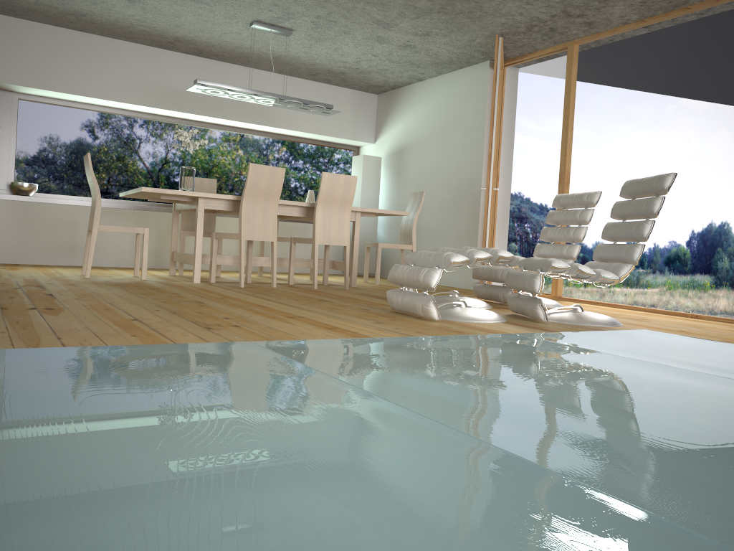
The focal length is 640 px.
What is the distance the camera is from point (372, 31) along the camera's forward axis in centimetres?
609

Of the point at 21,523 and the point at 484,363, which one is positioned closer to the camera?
the point at 21,523

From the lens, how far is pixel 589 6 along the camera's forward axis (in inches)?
203

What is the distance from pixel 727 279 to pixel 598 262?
1243 millimetres

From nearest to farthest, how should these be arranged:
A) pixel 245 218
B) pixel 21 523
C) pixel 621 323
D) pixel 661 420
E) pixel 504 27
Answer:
pixel 21 523 → pixel 661 420 → pixel 621 323 → pixel 245 218 → pixel 504 27

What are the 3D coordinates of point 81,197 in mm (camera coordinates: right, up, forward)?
(-3184, 654, 7083)

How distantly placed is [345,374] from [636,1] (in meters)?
4.41

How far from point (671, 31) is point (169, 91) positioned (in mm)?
5102

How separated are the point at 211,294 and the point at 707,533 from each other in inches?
149

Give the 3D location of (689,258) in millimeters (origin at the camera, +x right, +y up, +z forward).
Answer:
(2514, -17, 4958)

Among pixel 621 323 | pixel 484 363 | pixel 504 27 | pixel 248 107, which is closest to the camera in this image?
pixel 484 363

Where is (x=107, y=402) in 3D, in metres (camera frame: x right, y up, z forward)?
(-0.61, -0.34, 1.49)

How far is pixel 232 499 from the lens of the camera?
986mm

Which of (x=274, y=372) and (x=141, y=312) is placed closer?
(x=274, y=372)

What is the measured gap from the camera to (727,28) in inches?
188

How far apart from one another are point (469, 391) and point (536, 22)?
15.1 ft

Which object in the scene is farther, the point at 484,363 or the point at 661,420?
the point at 484,363

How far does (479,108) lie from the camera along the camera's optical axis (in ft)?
22.5

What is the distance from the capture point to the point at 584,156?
584 centimetres

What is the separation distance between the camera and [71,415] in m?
1.38

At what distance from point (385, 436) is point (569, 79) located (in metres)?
5.41

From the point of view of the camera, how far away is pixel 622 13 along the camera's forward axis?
5268 millimetres

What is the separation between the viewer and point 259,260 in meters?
6.10
